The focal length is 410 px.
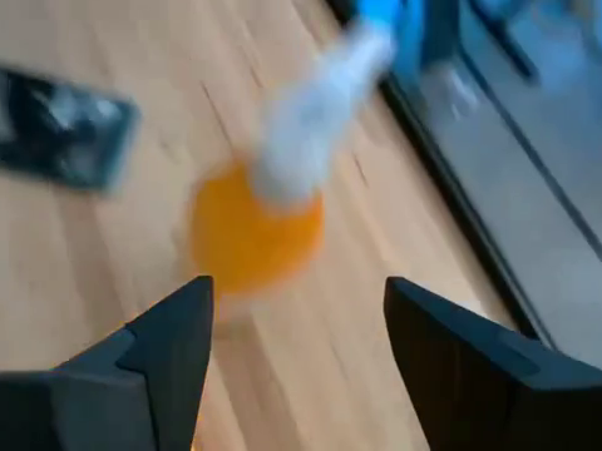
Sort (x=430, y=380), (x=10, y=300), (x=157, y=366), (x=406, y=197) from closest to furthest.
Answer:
(x=157, y=366)
(x=430, y=380)
(x=10, y=300)
(x=406, y=197)

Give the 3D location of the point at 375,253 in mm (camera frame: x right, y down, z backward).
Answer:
(80, 31, -452)

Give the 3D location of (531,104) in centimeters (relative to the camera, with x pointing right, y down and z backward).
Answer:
(125.8, -66.5, -232.1)

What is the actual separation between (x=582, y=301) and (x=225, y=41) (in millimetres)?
2028

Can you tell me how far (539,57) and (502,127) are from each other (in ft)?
2.25

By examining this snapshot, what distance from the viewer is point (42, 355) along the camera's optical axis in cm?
30.2

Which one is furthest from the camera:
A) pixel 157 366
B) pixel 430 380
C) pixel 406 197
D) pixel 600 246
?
pixel 600 246

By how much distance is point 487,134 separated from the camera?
2144mm

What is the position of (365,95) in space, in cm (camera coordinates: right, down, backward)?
(8.5, -17.3, -55.0)

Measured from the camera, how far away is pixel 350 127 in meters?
0.52

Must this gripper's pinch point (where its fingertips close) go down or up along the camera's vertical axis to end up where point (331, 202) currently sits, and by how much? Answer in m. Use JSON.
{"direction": "up", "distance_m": 0.045}

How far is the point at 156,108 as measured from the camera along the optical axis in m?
0.43

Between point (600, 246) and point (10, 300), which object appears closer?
point (10, 300)

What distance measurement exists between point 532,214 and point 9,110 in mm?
2163

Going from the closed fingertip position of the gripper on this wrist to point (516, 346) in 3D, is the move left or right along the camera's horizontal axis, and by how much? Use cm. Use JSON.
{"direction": "right", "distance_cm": 3.4}

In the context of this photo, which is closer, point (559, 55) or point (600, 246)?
point (600, 246)

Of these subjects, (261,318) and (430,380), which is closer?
(430,380)

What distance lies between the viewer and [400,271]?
45.5 cm

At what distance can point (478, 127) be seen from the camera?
2142mm

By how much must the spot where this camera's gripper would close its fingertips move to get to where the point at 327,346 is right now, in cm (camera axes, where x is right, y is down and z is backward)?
(2.3, 9.7, -28.0)

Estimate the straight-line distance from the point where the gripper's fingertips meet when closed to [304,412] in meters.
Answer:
0.29

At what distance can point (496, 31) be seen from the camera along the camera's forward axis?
2.42 meters

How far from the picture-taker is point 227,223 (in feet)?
0.74

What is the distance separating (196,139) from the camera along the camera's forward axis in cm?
43.3

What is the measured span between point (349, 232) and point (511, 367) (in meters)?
0.39

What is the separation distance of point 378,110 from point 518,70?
2270 millimetres

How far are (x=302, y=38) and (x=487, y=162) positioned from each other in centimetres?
175.9
